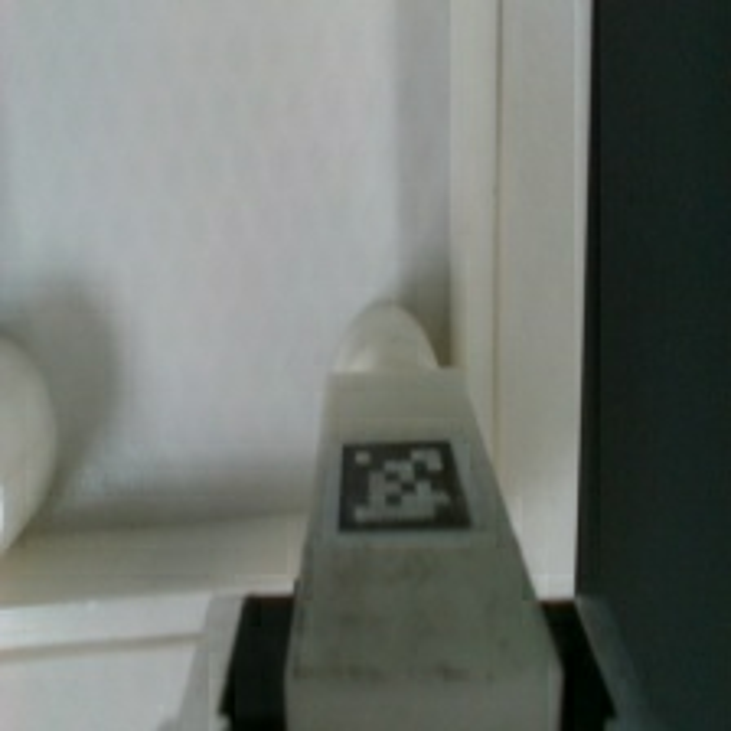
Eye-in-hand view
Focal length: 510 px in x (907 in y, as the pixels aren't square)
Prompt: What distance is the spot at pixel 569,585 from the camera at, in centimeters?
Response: 13.8 centimeters

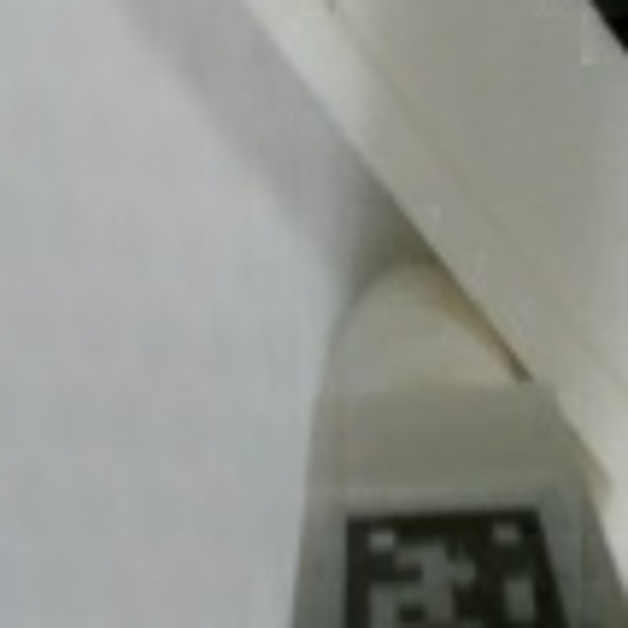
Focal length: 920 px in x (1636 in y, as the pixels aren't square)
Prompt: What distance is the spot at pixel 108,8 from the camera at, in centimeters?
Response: 14.9 centimeters

